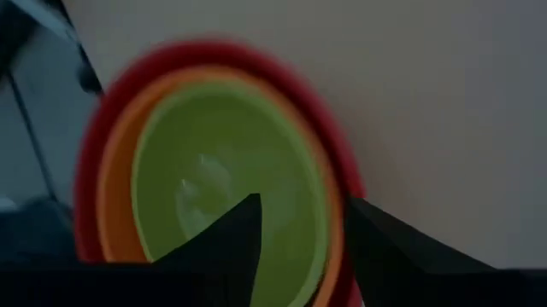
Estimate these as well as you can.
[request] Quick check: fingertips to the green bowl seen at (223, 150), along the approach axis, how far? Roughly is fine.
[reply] 12 centimetres
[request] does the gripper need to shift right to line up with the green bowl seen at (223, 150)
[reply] no
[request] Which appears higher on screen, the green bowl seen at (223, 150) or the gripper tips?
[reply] the green bowl seen at (223, 150)
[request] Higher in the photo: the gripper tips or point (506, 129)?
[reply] point (506, 129)
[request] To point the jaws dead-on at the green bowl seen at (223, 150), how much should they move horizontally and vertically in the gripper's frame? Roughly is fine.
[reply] left 5 centimetres; down 2 centimetres
